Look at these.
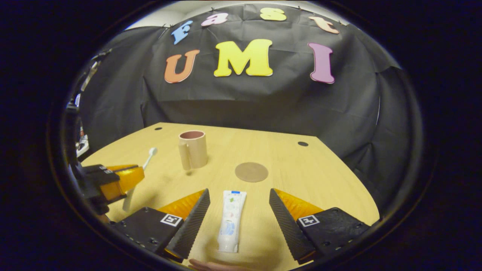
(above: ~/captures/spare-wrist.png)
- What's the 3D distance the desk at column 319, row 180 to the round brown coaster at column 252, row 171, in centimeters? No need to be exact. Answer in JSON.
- {"estimate_cm": 20}
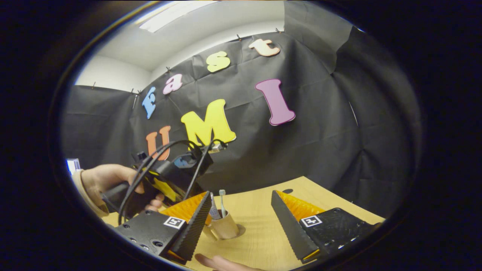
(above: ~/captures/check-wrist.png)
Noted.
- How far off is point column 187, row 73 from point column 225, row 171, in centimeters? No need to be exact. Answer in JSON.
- {"estimate_cm": 102}
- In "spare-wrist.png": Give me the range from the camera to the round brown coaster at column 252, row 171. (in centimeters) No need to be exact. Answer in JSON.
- {"estimate_cm": 32}
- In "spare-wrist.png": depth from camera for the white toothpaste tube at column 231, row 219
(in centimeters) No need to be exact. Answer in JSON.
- {"estimate_cm": 16}
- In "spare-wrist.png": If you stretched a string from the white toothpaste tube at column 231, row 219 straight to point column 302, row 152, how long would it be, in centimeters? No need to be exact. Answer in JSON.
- {"estimate_cm": 39}
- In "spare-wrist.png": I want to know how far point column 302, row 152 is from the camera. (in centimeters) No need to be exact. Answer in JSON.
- {"estimate_cm": 44}
